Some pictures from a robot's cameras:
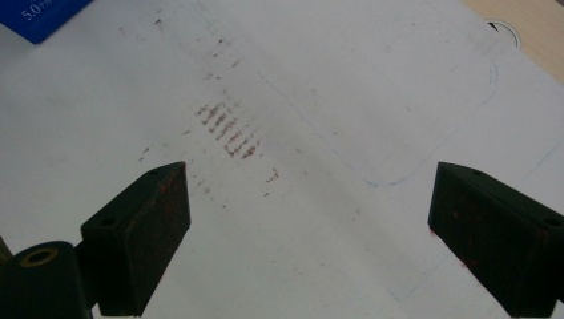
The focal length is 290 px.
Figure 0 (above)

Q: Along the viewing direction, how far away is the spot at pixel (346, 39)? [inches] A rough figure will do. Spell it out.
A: Twelve inches.
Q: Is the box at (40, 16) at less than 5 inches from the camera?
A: No.
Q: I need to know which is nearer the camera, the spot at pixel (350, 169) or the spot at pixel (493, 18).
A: The spot at pixel (350, 169).
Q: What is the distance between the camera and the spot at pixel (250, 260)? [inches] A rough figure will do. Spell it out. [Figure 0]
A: Eleven inches.
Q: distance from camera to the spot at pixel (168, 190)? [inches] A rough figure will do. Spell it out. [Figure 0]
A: Three inches.
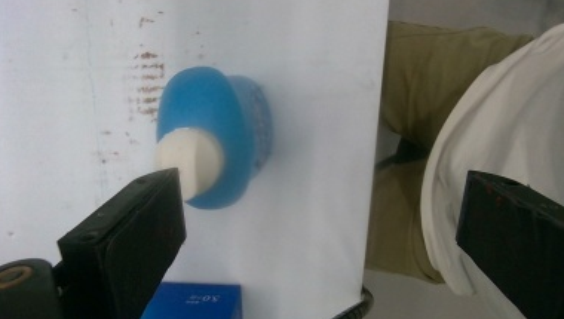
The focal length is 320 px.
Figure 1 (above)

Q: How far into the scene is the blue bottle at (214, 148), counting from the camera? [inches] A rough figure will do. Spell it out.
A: Six inches.
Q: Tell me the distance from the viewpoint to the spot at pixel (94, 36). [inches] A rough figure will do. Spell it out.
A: Thirteen inches.
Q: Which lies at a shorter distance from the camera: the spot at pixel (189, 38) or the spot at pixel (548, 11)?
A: The spot at pixel (189, 38).
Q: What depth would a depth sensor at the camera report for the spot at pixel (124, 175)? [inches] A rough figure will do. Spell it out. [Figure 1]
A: Fourteen inches.
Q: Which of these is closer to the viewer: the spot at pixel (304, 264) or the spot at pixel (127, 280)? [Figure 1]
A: The spot at pixel (127, 280).
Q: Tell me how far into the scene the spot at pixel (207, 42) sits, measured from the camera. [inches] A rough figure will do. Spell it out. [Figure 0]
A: Twelve inches.
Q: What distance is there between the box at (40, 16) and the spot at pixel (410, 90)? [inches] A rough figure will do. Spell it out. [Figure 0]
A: Fifteen inches.
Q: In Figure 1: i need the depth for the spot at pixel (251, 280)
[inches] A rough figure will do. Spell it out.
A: Fifteen inches.
